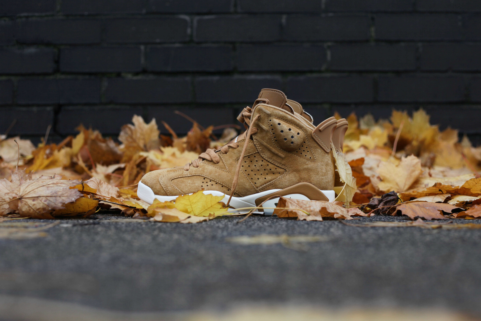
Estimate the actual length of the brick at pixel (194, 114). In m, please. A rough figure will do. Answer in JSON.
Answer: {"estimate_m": 0.22}
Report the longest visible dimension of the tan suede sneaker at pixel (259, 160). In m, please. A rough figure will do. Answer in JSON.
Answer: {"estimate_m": 0.32}
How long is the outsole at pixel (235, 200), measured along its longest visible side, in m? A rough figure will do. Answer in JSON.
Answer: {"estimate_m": 0.29}
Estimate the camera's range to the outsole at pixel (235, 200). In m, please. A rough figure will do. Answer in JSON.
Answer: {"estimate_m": 0.72}
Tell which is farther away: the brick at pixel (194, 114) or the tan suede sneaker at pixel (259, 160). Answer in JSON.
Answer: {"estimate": "brick"}
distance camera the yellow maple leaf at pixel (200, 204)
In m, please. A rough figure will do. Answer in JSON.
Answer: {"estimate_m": 0.65}
